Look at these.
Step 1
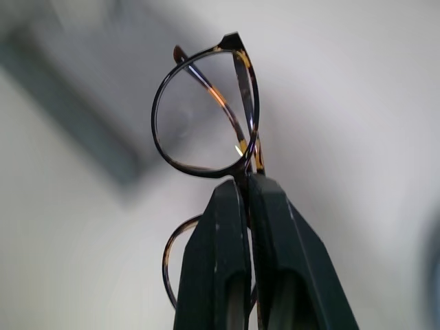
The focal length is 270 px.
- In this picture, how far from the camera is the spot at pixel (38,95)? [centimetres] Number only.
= 20.1
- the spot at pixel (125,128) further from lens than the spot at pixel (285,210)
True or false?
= True.
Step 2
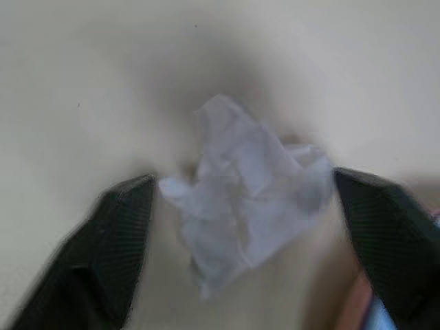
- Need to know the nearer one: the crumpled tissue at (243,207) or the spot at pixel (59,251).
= spot at pixel (59,251)
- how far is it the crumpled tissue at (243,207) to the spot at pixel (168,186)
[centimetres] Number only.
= 2.9
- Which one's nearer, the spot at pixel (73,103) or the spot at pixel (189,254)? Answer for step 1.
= spot at pixel (189,254)
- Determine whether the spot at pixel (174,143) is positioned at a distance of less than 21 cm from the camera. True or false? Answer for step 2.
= True.
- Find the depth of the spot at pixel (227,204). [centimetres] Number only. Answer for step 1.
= 7.5
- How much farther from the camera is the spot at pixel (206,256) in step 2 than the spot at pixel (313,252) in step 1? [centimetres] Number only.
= 2.5
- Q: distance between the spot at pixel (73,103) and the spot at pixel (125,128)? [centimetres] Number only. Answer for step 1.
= 4.6
